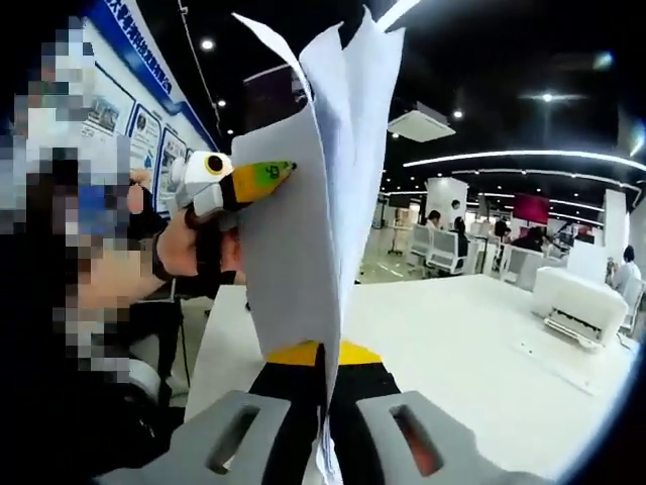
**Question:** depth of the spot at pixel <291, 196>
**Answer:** approx. 0.151 m

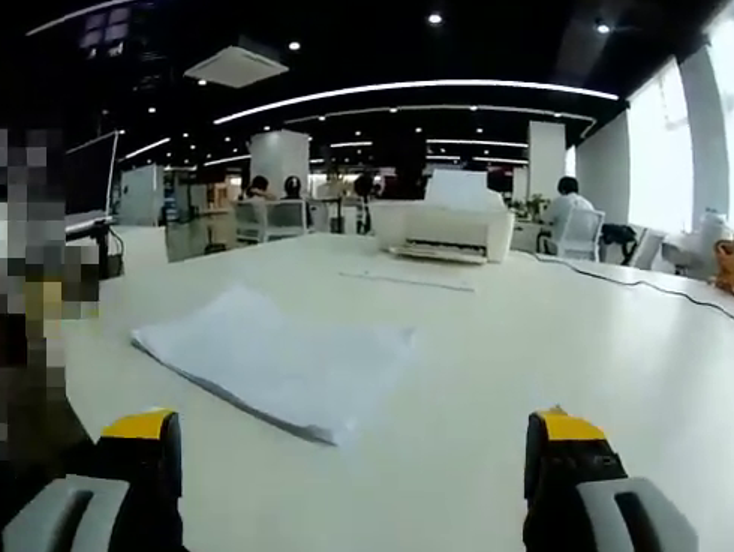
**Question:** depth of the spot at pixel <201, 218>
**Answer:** approx. 4.752 m

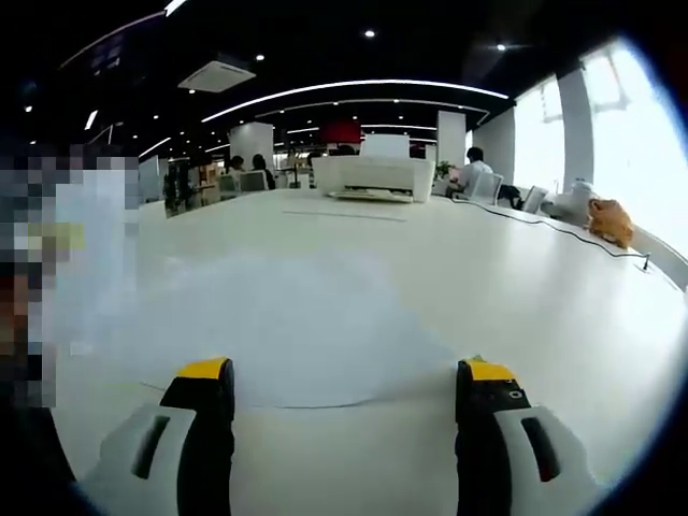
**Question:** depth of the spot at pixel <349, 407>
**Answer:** approx. 0.090 m

